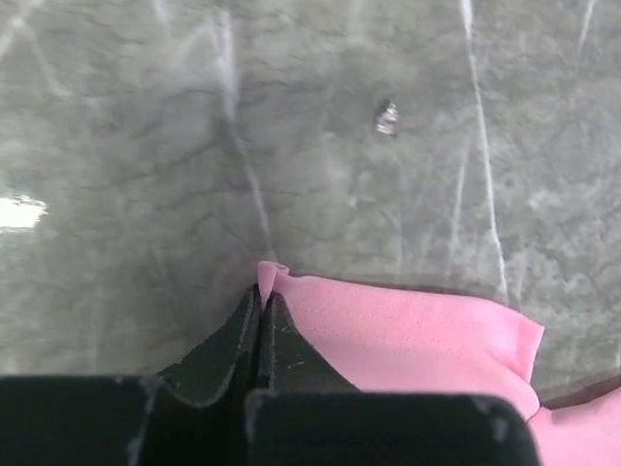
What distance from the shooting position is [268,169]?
15.1 cm

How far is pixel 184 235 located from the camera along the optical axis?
0.14m

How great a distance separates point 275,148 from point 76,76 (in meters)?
0.06

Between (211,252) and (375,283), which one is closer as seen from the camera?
(211,252)

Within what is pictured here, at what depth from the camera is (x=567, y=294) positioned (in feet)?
0.73

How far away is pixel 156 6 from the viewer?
131 mm

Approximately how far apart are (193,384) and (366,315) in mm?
106

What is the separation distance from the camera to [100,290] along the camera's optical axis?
131 millimetres

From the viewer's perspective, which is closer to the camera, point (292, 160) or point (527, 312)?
point (292, 160)

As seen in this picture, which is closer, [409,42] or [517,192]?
[409,42]

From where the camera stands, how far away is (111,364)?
0.441 ft

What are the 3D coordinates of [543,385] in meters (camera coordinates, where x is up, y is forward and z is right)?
(-0.073, 0.221, 0.111)

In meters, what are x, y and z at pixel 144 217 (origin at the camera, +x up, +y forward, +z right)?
(0.005, 0.135, -0.050)

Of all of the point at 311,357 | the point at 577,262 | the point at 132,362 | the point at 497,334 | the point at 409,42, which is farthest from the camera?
the point at 577,262

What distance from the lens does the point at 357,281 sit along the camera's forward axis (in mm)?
170

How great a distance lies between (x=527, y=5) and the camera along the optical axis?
19.3cm

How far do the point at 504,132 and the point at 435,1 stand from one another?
5.9cm

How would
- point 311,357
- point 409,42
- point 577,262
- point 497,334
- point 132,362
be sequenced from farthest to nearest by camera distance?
point 577,262 → point 497,334 → point 409,42 → point 132,362 → point 311,357

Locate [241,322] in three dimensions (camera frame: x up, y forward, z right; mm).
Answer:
(-22, 111, -17)

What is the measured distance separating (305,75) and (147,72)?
0.167 ft

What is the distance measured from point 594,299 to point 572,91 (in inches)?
3.95

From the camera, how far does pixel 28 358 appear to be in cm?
12.4

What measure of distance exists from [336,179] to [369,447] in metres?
0.14
